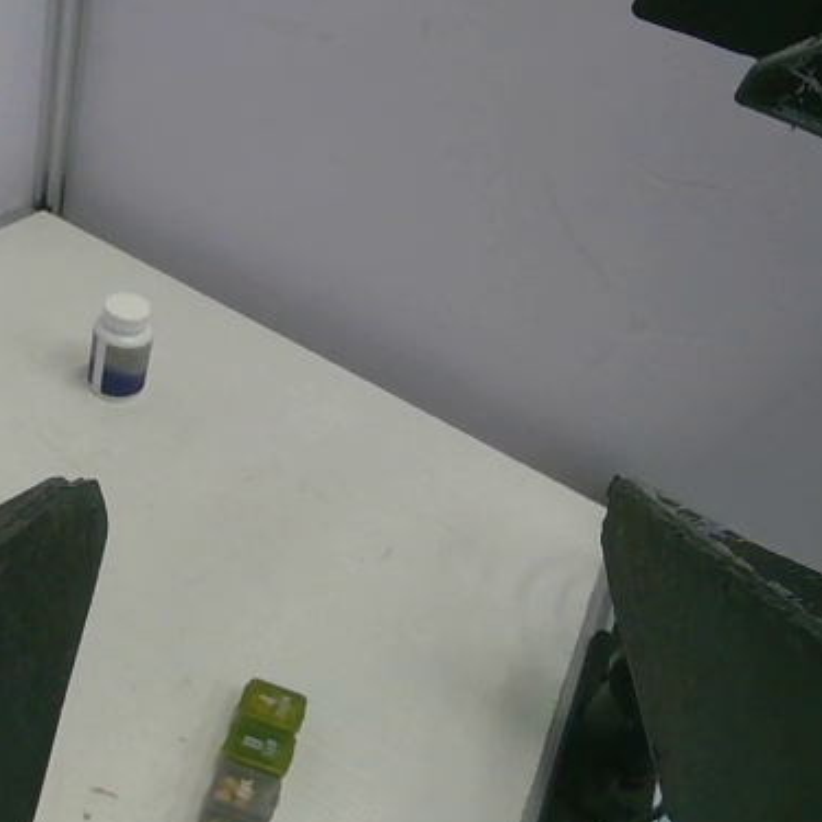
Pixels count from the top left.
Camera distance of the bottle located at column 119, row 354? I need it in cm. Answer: Roughly 72.8 cm from the viewpoint.
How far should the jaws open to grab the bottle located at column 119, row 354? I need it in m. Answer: About 0.047 m, judging by the image.
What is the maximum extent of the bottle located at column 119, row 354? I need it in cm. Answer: It's 9.3 cm long.
